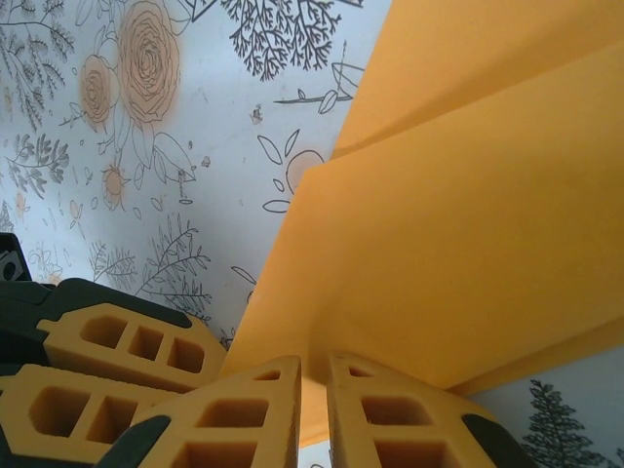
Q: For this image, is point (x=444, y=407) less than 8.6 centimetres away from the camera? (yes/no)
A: Yes.
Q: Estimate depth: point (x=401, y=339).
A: ~7.7 centimetres.
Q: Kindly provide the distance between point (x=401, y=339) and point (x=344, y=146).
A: ~4.1 centimetres.
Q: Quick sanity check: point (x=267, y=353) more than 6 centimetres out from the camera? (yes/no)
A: Yes.
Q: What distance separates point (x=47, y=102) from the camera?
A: ~19.0 centimetres.
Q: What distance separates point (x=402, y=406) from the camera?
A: ~7.2 centimetres.
